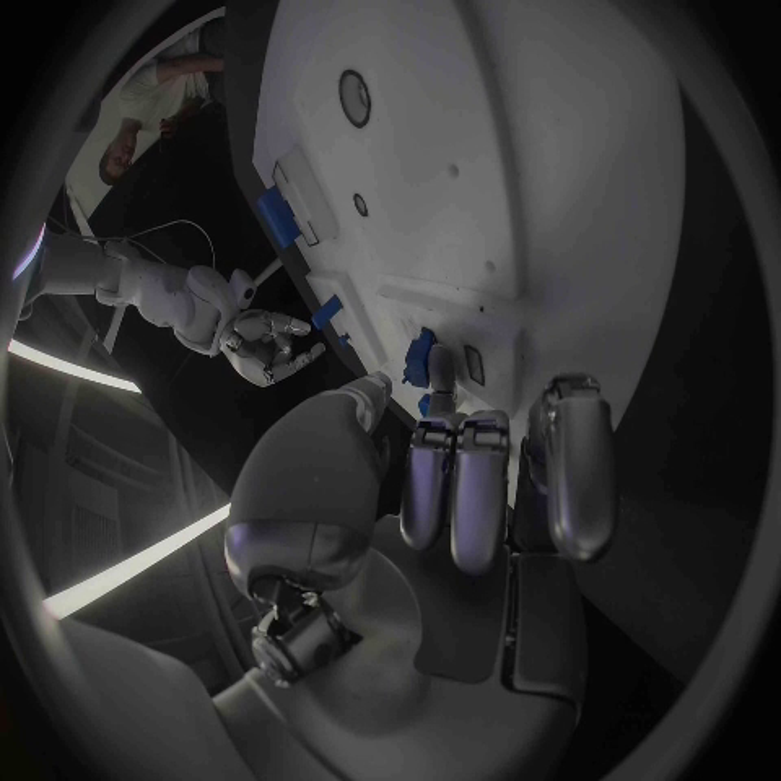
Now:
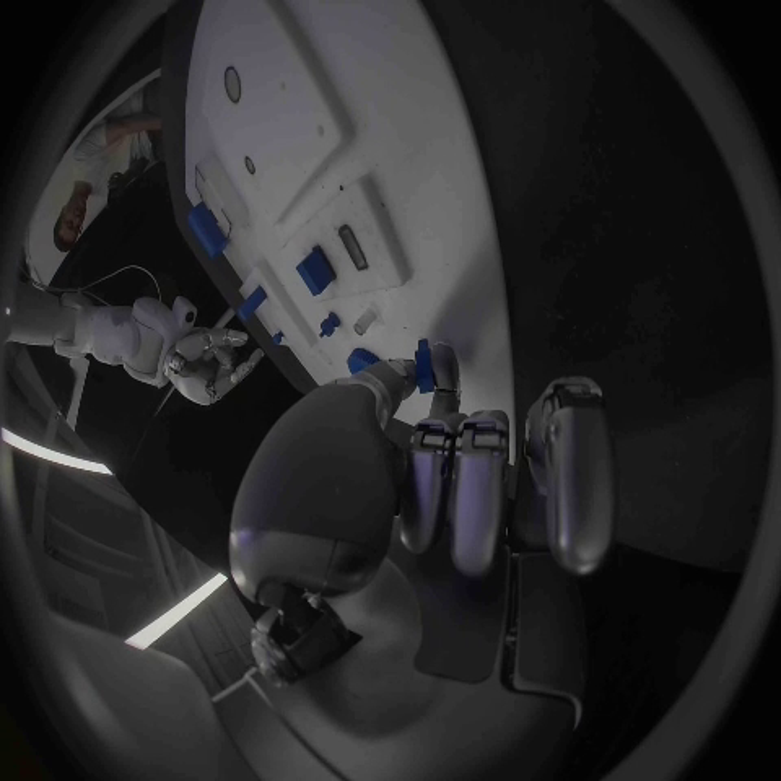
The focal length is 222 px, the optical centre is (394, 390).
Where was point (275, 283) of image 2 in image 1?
[355, 301]
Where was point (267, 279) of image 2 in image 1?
[346, 293]
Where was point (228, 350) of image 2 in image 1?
[288, 337]
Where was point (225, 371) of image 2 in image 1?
[284, 357]
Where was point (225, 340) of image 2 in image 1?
[287, 329]
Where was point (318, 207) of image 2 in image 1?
[440, 293]
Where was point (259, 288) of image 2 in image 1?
[335, 297]
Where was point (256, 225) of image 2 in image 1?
[345, 244]
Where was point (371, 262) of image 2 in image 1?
[488, 384]
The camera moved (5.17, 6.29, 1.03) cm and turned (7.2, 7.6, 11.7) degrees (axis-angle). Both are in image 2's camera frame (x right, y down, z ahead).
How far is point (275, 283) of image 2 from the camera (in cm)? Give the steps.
In image 1: (355, 301)
Lens distortion: too large to triangulate
Estimated depth ≈ 22.3 cm
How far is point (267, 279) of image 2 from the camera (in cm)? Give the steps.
In image 1: (346, 293)
Lens distortion: too large to triangulate
Estimated depth ≈ 21.6 cm
